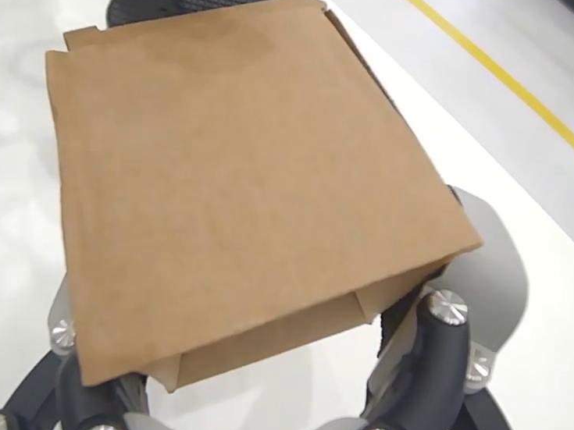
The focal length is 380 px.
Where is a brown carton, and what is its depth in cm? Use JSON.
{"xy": [251, 198], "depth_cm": 7.6}
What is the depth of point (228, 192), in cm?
7.7
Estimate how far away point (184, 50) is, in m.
0.10
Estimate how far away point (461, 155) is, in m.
0.32
